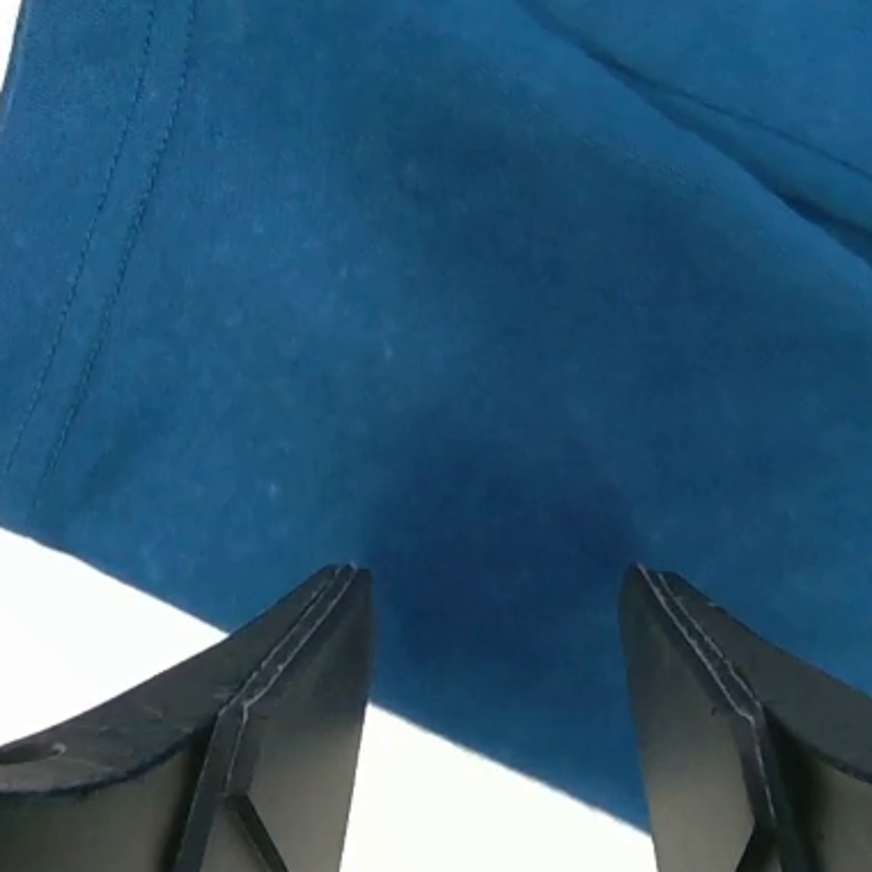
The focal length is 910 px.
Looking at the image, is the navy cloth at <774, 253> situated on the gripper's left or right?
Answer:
Right.
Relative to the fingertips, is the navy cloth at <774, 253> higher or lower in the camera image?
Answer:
Higher.
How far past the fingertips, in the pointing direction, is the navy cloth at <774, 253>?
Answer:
2.5 cm.
